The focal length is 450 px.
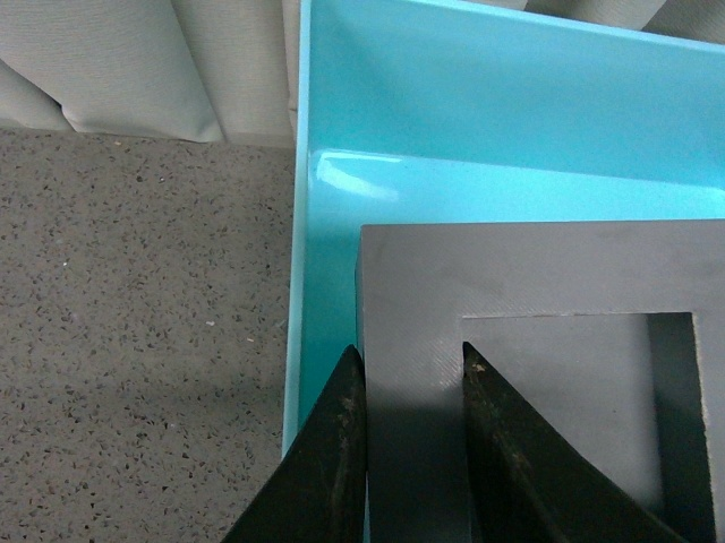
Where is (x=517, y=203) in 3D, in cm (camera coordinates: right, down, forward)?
(9.7, -4.7, 28.1)

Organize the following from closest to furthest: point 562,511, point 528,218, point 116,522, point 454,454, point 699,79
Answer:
point 562,511 → point 454,454 → point 116,522 → point 699,79 → point 528,218

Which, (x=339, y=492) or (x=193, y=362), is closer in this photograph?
(x=339, y=492)

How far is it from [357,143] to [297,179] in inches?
5.02

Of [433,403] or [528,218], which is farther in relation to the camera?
[528,218]

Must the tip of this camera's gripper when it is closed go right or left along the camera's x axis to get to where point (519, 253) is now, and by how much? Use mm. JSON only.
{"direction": "right", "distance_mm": 22}

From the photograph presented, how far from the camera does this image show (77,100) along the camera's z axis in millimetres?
208

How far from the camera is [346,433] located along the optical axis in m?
0.07

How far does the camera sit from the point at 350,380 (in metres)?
0.09

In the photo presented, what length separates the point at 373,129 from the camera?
25.0 centimetres

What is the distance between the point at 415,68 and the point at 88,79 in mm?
145

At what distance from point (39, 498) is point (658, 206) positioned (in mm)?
383

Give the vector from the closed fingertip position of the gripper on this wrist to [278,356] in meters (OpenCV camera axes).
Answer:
(-0.052, 0.021, 0.125)

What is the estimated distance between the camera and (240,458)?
20.8 cm

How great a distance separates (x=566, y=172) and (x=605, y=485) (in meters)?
0.27

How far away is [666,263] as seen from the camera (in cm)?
9.5

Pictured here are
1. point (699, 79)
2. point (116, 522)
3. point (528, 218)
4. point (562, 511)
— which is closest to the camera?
point (562, 511)

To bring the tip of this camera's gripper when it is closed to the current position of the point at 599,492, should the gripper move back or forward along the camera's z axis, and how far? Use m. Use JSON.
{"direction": "back", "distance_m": 0.041}

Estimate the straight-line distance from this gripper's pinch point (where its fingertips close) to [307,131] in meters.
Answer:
0.09

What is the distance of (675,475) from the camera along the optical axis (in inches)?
3.78

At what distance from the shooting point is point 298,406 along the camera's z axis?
123 mm

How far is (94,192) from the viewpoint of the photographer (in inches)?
9.46

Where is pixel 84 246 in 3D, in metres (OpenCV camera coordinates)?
(-0.142, -0.017, 0.230)

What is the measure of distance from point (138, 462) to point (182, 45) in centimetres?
19.0

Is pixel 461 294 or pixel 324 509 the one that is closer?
pixel 324 509

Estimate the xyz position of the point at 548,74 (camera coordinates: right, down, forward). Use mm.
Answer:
(89, -98, 214)

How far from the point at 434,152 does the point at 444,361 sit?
0.681 ft
